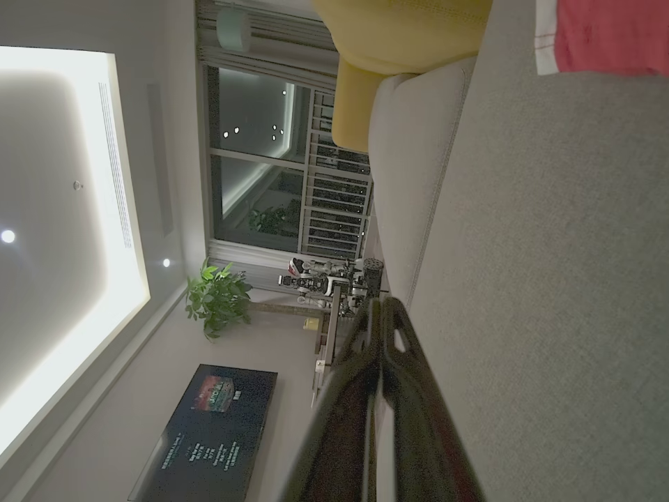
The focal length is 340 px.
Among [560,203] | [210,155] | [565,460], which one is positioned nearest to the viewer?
[565,460]

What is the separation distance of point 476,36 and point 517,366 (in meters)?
0.582

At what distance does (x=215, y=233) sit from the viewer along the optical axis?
4762mm

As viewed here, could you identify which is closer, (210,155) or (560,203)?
(560,203)

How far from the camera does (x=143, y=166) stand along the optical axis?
11.853 ft

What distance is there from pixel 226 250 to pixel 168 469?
2.683 m

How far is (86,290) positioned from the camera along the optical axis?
9.602 feet

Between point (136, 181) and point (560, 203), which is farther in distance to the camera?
point (136, 181)

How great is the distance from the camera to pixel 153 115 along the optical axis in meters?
3.670

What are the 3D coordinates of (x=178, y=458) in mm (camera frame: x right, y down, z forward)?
(-1160, 1545, 2563)

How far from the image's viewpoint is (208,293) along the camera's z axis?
3.788 metres

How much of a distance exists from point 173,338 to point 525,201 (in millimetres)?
4057

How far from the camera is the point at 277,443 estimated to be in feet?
8.903

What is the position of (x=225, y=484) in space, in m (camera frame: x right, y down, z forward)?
(-0.780, 1.665, 2.401)

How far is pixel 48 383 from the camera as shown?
2.583 metres

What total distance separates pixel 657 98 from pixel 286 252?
4.595 m

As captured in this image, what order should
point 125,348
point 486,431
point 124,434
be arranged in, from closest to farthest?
point 486,431 → point 124,434 → point 125,348

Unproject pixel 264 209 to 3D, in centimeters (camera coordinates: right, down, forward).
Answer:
(-89.3, -52.7, 465.9)

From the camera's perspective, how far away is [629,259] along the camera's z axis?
0.137 meters

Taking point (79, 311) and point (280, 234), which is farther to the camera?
point (280, 234)

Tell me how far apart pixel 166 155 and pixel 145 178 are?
44.4cm

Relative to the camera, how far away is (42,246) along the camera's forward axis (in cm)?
251.6

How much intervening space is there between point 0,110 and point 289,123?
8.280 feet
